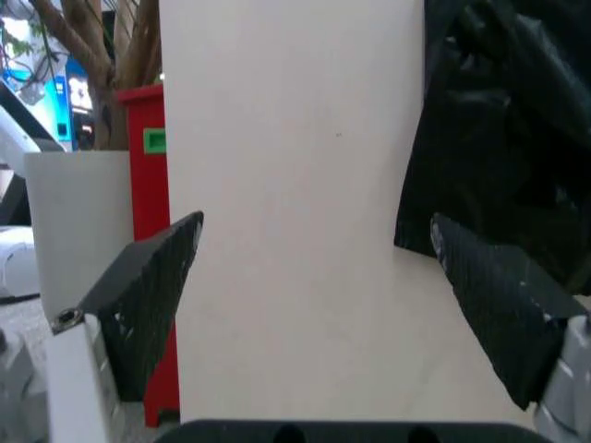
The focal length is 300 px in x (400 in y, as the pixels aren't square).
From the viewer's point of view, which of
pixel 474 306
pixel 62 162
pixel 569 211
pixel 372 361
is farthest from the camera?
pixel 62 162

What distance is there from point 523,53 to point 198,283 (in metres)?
0.50

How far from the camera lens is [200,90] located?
18.04 inches

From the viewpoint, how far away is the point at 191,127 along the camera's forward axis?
466 mm

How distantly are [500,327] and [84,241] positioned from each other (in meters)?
0.81

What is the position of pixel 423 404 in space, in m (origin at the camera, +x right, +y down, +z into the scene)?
(0.203, 0.210, 0.463)

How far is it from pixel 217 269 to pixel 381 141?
29.2cm

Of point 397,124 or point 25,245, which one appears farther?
point 25,245

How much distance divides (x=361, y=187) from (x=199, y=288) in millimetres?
284

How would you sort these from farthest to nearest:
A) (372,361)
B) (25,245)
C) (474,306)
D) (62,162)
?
(25,245), (62,162), (372,361), (474,306)

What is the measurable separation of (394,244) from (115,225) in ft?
2.03

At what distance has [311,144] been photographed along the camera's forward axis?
0.45 metres

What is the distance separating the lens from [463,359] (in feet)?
1.48

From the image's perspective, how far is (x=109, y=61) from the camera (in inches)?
32.31

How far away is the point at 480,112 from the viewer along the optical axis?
0.37m

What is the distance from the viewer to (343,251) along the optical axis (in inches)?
18.00

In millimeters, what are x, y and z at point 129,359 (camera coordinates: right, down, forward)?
(-41, 26, 76)

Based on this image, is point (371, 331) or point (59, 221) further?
point (59, 221)

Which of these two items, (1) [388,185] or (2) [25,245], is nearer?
(1) [388,185]

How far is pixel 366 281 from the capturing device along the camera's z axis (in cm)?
45.7

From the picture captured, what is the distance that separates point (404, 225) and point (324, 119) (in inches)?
6.43

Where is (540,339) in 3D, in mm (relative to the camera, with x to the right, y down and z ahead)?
(61, 21, 73)

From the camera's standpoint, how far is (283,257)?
469 millimetres
